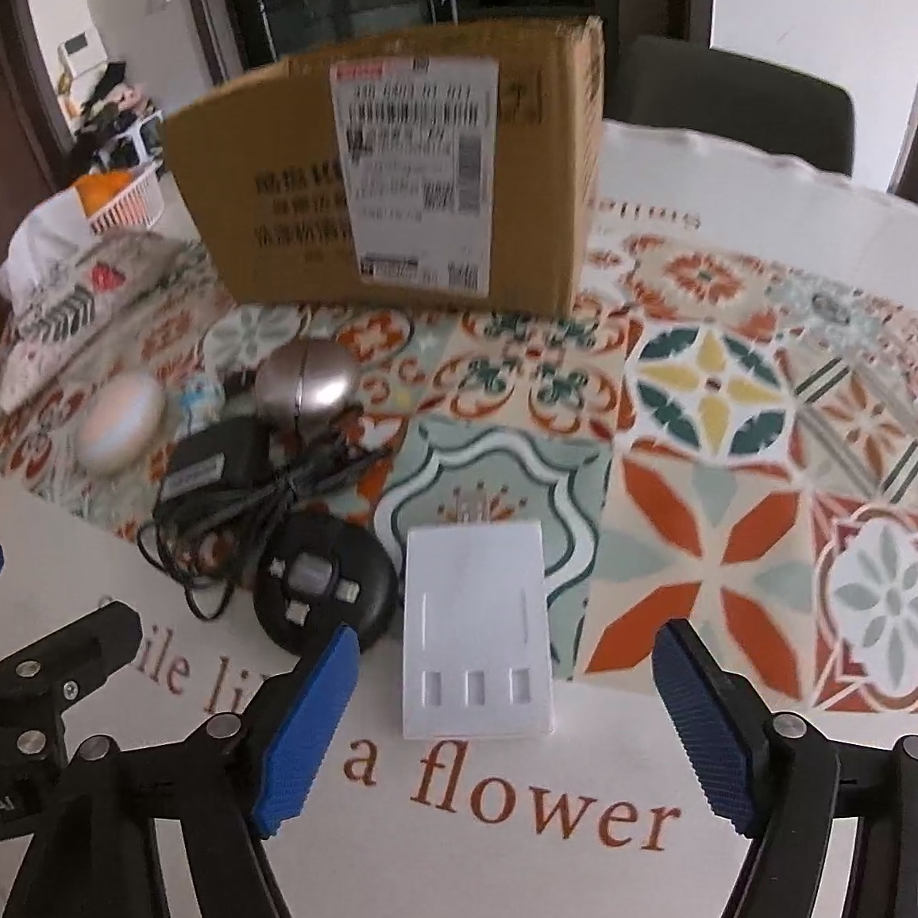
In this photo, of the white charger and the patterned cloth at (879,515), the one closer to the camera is the white charger.
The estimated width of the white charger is 4.8 centimeters.
